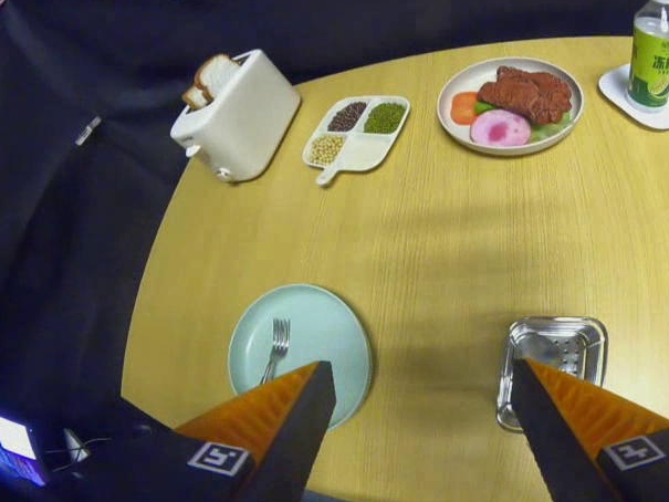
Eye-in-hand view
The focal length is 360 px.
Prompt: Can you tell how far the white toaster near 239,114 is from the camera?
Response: 54.3 cm

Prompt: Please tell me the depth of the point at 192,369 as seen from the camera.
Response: 50.7 cm

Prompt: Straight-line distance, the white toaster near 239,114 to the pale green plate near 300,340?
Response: 40.6 cm

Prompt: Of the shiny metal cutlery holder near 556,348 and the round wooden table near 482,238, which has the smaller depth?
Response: the shiny metal cutlery holder

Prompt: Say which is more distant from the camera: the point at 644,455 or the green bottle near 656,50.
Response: the green bottle near 656,50

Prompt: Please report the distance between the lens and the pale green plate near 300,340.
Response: 42.3 cm

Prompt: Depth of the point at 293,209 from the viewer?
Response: 53.8 cm

